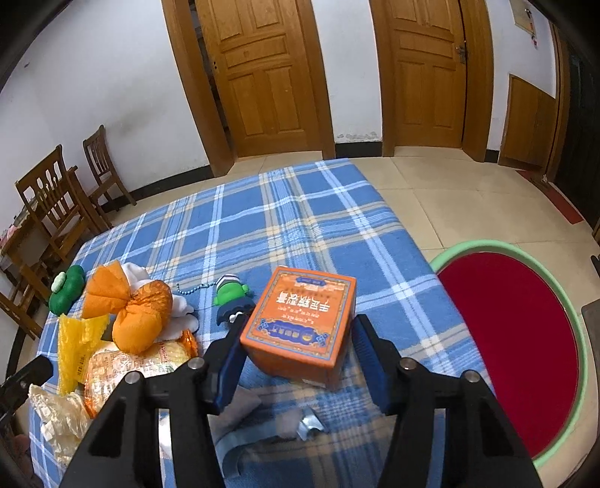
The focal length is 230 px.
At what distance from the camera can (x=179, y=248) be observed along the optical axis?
0.781 ft

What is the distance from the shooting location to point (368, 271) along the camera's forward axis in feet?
0.568

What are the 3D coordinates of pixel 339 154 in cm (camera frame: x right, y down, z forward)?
(28.7, -78.5, 155.0)

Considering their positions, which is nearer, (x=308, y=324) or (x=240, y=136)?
(x=308, y=324)

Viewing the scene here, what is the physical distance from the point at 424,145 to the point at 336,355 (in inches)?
83.66

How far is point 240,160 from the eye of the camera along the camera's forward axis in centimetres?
189.7

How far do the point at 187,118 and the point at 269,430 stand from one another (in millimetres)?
1891

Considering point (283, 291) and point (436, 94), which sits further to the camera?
point (436, 94)

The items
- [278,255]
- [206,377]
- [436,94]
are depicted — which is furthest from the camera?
[436,94]

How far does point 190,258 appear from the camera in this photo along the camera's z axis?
0.223 m

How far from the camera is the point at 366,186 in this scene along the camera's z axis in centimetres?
25.6

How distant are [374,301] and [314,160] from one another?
1647 mm

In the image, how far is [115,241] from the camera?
29.5 cm

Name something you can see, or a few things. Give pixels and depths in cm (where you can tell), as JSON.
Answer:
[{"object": "tabletop", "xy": [300, 210], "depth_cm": 24.0}, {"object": "red basin", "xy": [506, 338]}, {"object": "orange box", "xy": [304, 323], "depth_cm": 9.9}]

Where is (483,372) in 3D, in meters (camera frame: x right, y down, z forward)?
(0.117, 0.072, 0.099)

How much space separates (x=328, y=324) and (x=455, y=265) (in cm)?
18.2

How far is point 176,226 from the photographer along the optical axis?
0.274m

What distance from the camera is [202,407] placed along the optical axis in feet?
0.191
